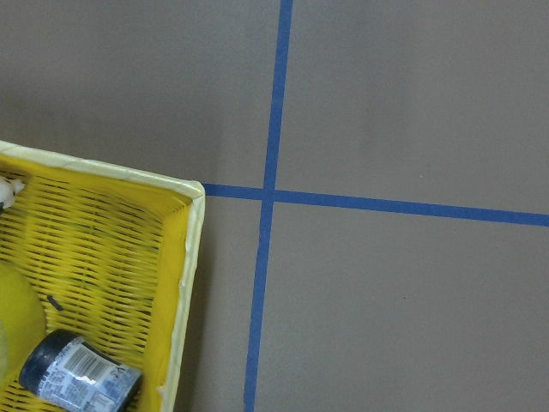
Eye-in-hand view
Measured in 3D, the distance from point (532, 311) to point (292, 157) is 25 centimetres.
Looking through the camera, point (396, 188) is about 34 centimetres away.
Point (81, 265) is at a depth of 33 centimetres.
